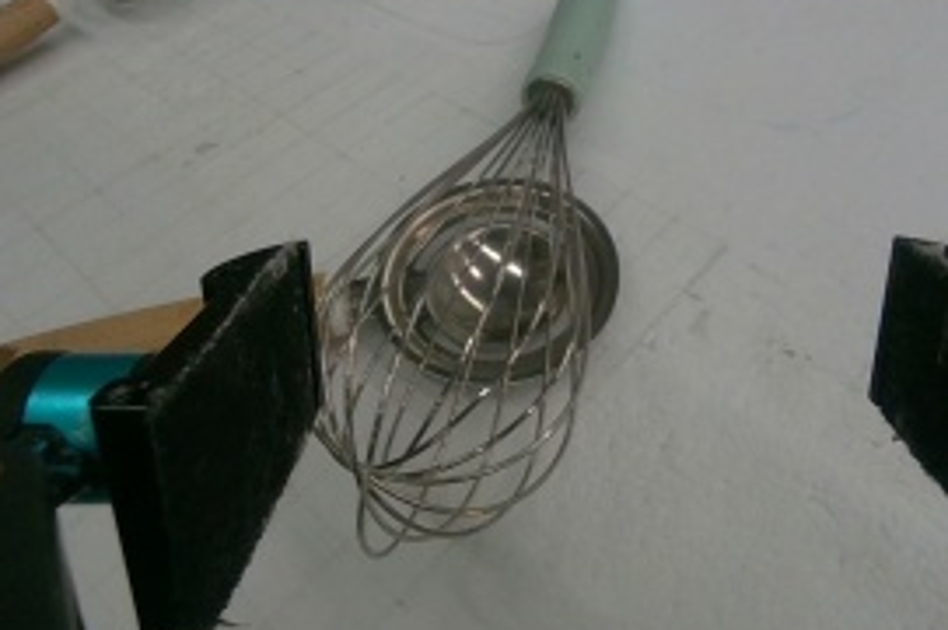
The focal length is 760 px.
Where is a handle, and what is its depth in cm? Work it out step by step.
Position in the image: (575, 36)
Edges: (549, 21), (605, 44)
Apparent size = √((605 - 549)² + (44 - 21)²) = 61 px
True size ≈ 2.3 cm
Distance from the camera = focal length × true size / apparent size = 760 × 2.3 / 61 = 28.7 cm
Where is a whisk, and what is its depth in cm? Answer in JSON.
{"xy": [470, 299], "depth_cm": 22.3}
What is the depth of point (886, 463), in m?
0.19
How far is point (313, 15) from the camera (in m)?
0.36
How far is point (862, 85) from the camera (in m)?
0.29
